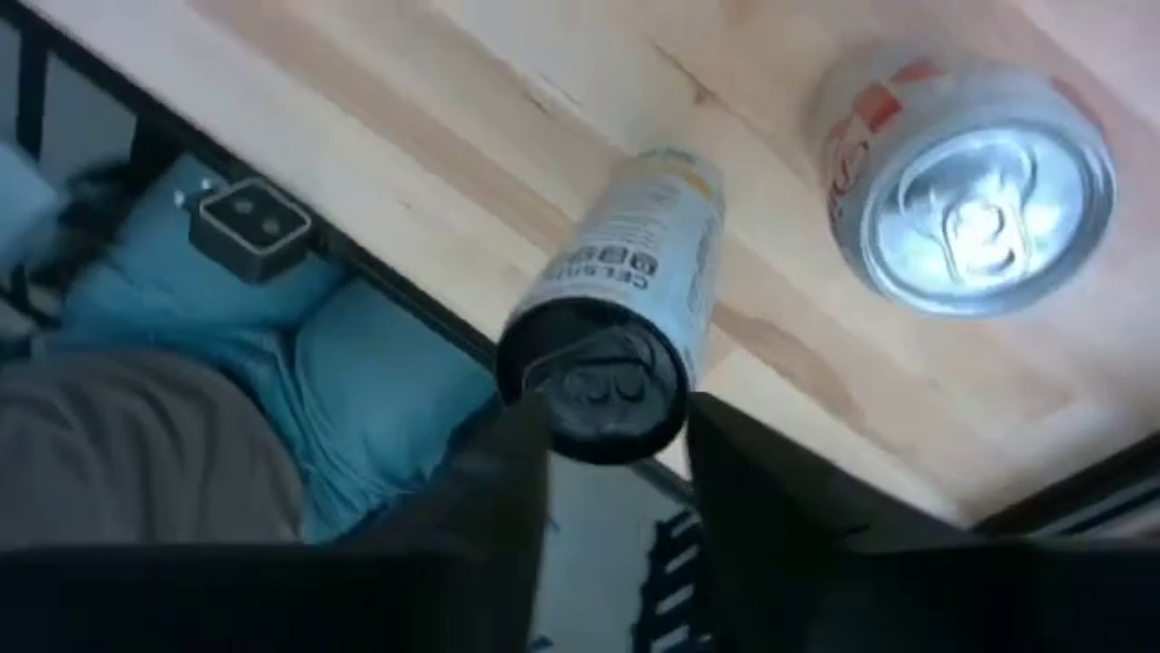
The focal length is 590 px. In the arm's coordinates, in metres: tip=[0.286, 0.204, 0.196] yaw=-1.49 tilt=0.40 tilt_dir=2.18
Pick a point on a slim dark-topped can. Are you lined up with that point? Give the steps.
Slim dark-topped can: pixel (622, 311)
Going straight down, the gripper lands at: (746, 149)
Offset right in the image ≈ -0.013 m
Offset up in the image ≈ -0.001 m
Image right, in the arm's axes = (cos(yaw), sin(yaw)) = (cos(-1.49), sin(-1.49)) = (0.081, -0.997)
Image up, in the arm's axes = (-sin(yaw), cos(yaw)) = (0.997, 0.081)
Move = offset right × image right + offset up × image up = -0.013 × (0.081, -0.997) + (-0.001) × (0.997, 0.081) = (-0.002, 0.013) m
Goal = tip + move = (0.286, 0.204) + (-0.002, 0.013) = (0.284, 0.217) m
Length of the move = √((-0.002)² + 0.013²) = 0.013 m
Lined up (within 0.02 m)? 0.013 < 0.02, so yes
